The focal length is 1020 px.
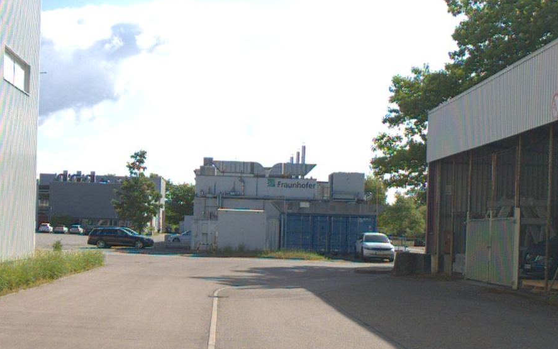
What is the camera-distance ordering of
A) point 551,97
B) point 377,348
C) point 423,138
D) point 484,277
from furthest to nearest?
point 423,138 > point 484,277 > point 551,97 > point 377,348

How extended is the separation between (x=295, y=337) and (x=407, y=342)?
163 cm

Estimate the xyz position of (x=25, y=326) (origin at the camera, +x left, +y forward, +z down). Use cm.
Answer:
(372, 1461, 212)

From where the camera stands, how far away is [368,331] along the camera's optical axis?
15.5 m

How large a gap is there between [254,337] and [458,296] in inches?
416

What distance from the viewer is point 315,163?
72564 millimetres

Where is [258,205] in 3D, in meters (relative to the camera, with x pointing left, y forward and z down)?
(1.46, 71.47, 2.13)

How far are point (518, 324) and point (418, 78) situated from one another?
3275 centimetres

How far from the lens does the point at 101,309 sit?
1862cm

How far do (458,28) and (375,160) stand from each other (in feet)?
22.0

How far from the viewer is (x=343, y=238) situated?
65780 mm

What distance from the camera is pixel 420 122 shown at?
45716 millimetres

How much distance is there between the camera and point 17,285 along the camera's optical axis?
69.7ft

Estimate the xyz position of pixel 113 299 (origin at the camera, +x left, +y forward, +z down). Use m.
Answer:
(3.54, 21.45, 2.53)

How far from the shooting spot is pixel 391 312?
63.9 ft

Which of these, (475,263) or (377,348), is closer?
(377,348)

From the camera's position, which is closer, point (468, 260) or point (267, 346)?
point (267, 346)

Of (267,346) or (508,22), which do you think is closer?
(267,346)

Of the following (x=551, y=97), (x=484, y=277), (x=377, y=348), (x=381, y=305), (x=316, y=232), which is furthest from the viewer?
(x=316, y=232)

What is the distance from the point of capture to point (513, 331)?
15660 mm

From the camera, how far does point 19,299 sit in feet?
63.8

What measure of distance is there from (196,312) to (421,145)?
26385mm

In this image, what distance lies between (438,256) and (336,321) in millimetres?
19900
